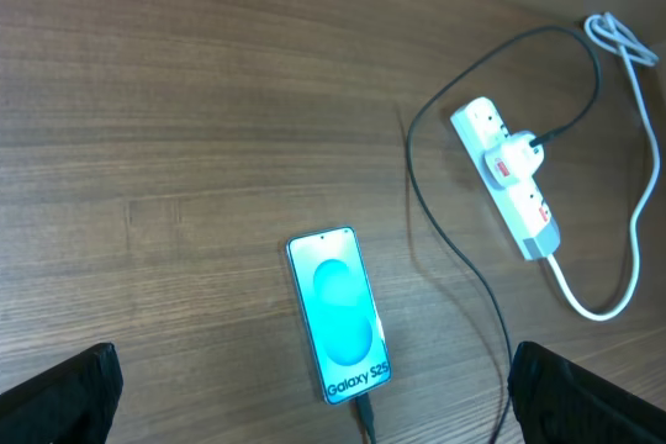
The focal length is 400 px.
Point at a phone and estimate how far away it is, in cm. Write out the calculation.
Position in the image: (323, 253)
Endpoints: (319, 232), (361, 393)
Apparent size = √((361 - 319)² + (393 - 232)²) = 166 px
Actual size ≈ 14.6 cm
Depth = focal length · actual size / apparent size = 400 · 14.6 / 166 = 35.2 cm
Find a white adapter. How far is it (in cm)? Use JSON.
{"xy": [507, 160], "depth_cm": 43.8}
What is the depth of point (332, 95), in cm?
41.1
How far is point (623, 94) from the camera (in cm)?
69.9
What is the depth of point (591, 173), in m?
0.601
